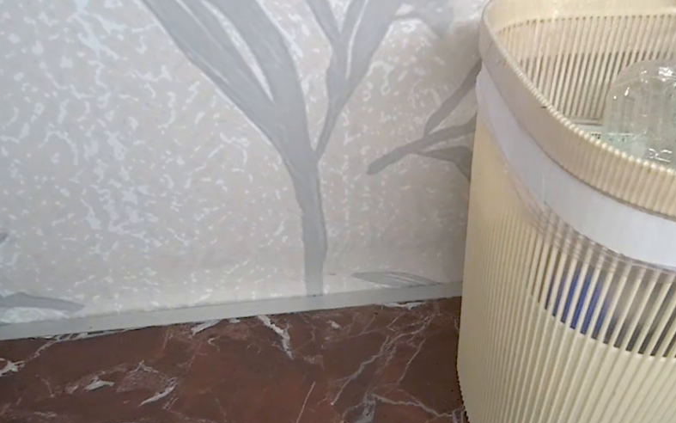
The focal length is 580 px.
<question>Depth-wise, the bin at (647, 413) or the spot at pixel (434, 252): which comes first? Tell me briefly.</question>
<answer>Going with the bin at (647, 413).</answer>
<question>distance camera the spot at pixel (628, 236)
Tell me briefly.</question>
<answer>Depth: 25.0cm.</answer>
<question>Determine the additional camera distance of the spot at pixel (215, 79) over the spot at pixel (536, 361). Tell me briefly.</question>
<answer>Looks like 17.1cm.</answer>
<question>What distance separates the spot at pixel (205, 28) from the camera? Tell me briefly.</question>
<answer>47.9cm.</answer>
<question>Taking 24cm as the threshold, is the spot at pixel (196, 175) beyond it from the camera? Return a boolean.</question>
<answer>true</answer>
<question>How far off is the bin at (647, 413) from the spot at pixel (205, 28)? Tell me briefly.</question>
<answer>~40.4cm</answer>
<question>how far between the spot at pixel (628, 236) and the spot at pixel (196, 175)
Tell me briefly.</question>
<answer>39.6cm or so.</answer>
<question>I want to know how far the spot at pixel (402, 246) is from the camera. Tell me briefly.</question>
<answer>Estimated at 61.9cm.</answer>
